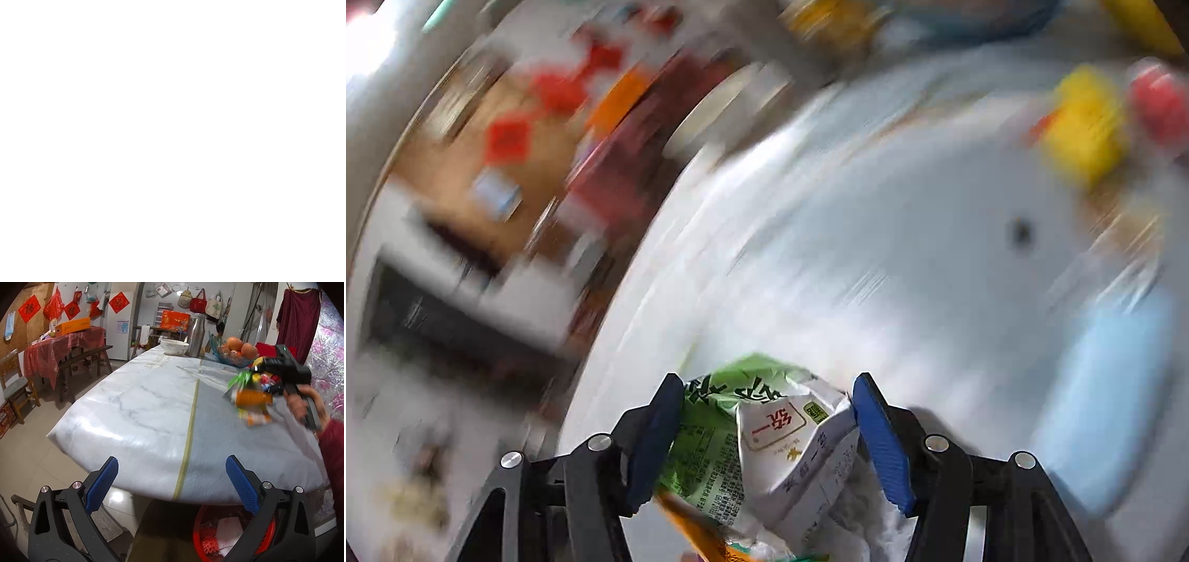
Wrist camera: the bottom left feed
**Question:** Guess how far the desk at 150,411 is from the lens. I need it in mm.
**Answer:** approx. 202 millimeters

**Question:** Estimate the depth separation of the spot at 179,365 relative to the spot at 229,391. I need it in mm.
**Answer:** approx. 114 millimeters

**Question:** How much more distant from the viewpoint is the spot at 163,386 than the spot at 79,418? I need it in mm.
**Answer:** approx. 113 millimeters

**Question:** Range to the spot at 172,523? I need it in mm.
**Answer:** approx. 211 millimeters

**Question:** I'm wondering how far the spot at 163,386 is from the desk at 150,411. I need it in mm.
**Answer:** approx. 92 millimeters

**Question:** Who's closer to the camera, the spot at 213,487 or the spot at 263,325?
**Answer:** the spot at 213,487

